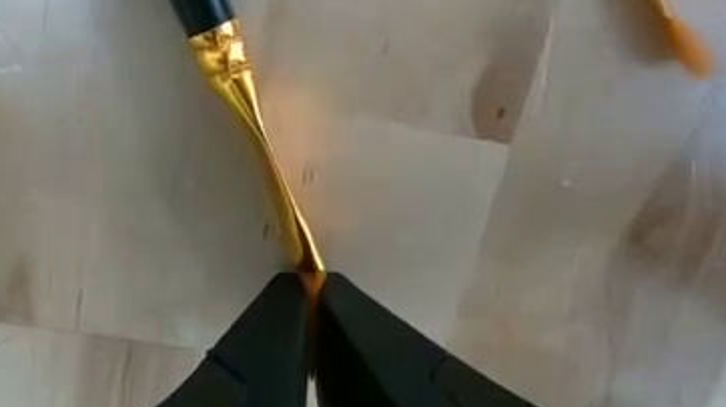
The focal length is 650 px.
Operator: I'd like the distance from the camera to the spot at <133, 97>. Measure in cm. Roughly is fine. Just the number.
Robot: 9
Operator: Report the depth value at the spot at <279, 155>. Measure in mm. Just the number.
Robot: 100
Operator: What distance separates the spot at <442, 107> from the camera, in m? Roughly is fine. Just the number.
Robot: 0.10
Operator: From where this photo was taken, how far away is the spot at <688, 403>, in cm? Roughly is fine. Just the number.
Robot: 14
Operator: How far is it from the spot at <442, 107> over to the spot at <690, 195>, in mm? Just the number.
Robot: 49
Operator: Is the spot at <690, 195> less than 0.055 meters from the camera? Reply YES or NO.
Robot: NO
